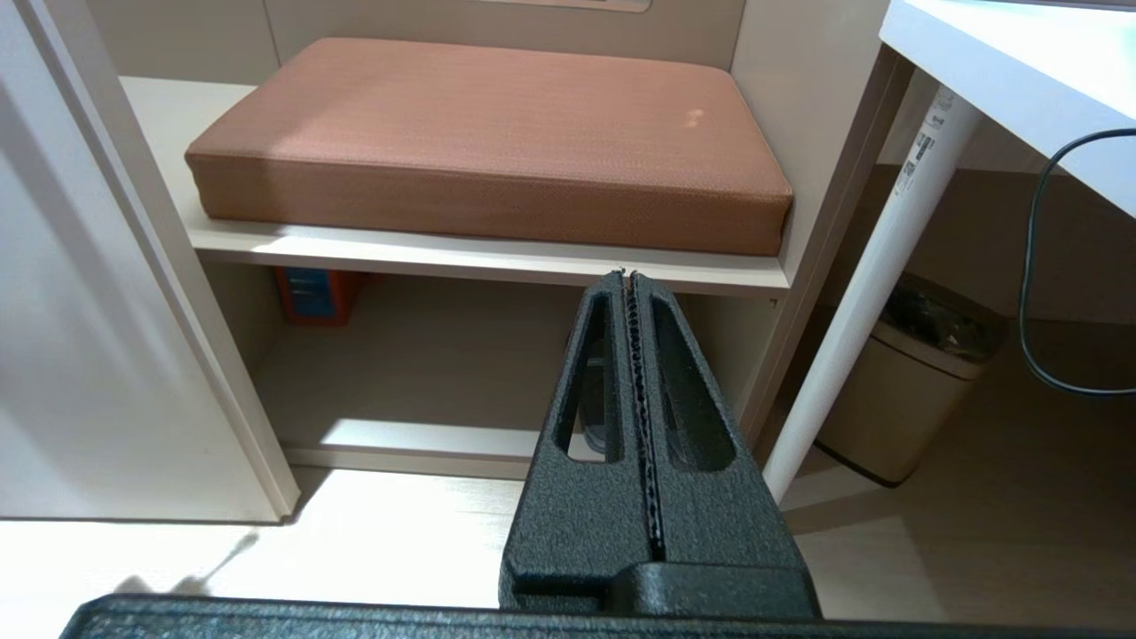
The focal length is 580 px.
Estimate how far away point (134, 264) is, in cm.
54.0
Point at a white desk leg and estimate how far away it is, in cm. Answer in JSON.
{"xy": [952, 116], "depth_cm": 43.9}
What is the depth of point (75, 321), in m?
0.582
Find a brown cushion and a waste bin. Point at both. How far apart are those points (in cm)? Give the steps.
Brown cushion: at (396, 136), depth ≈ 66.4 cm
Waste bin: at (936, 340), depth ≈ 78.4 cm
Offset in the image plane ≈ 74.6 cm
Depth offset = 78.4 − 66.4 = 12.0 cm
Total distance = √(offset in the image plane² + depth offset²) = √(74.6² + 12.0²) = 75.6 cm
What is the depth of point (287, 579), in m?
0.779
